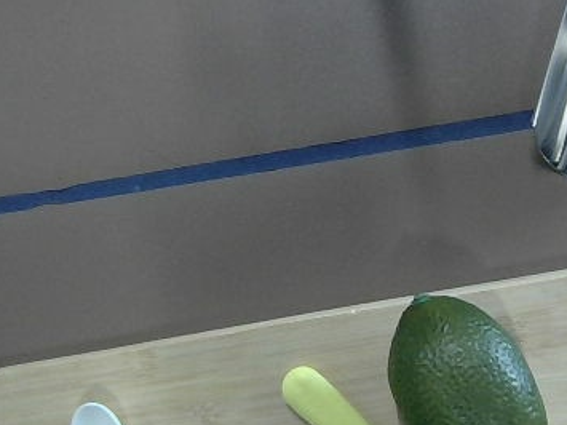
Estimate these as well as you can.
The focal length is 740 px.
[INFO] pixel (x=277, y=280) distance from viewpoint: 41 centimeters
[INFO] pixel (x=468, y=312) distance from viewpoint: 33 centimeters
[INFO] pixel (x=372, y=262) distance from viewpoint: 40 centimeters
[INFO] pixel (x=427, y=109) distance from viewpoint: 39 centimeters
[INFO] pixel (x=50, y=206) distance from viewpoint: 44 centimeters
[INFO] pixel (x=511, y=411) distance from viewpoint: 31 centimeters
